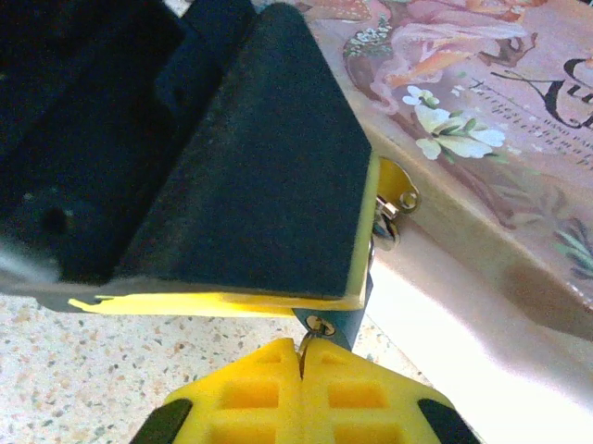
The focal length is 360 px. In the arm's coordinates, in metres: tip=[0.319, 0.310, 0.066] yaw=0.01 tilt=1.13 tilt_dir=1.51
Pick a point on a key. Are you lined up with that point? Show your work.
Key: pixel (305, 345)
Where the gripper would land if lowered vertically: (303, 360)
Gap right in the picture: about -0.001 m
Gap up in the picture: about 0.001 m
Picture right, in the arm's axes = (cos(yaw), sin(yaw)) = (cos(0.01), sin(0.01)) = (1.000, 0.010)
Picture up, in the arm's axes = (-sin(yaw), cos(yaw)) = (-0.010, 1.000)
Move = gap right * picture right + gap up * picture up = -0.001 * (1.000, 0.010) + 0.001 * (-0.010, 1.000) = (-0.001, 0.001) m
Goal = tip + move = (0.319, 0.310) + (-0.001, 0.001) = (0.318, 0.311) m
Distance to move = sqrt((-0.001)^2 + 0.001^2) = 0.001 m
Lined up (within 0.02 m)? 0.001 < 0.02, so yes
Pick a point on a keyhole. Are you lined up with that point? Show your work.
Keyhole: pixel (323, 324)
Where the gripper would land if lowered vertically: (303, 360)
Gap right in the picture: about 0.005 m
Gap up in the picture: about 0.009 m
Picture right, in the arm's axes = (cos(yaw), sin(yaw)) = (cos(0.01), sin(0.01)) = (1.000, 0.010)
Picture up, in the arm's axes = (-sin(yaw), cos(yaw)) = (-0.010, 1.000)
Move = gap right * picture right + gap up * picture up = 0.005 * (1.000, 0.010) + 0.009 * (-0.010, 1.000) = (0.005, 0.009) m
Goal = tip + move = (0.319, 0.310) + (0.005, 0.009) = (0.324, 0.319) m
Distance to move = sqrt(0.005^2 + 0.009^2) = 0.010 m
Lined up (within 0.02 m)? 0.010 < 0.02, so yes
